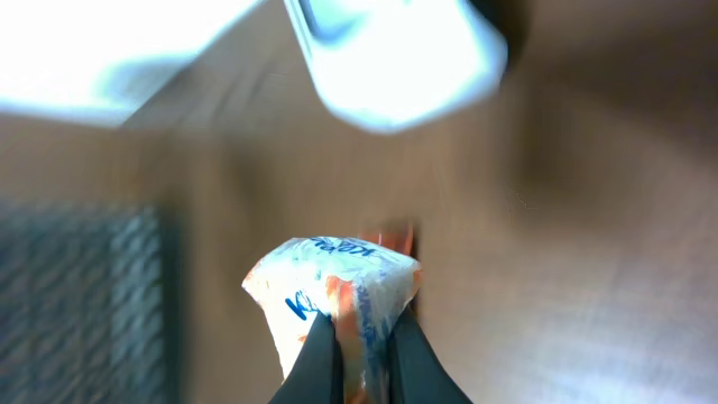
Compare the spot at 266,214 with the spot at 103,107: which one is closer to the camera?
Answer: spot at 266,214
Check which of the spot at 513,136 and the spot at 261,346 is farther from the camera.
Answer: spot at 261,346
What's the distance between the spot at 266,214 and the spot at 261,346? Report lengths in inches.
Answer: 5.3
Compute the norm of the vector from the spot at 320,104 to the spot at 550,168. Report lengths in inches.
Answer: 7.4
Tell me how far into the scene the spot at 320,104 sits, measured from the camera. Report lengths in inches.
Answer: 11.8
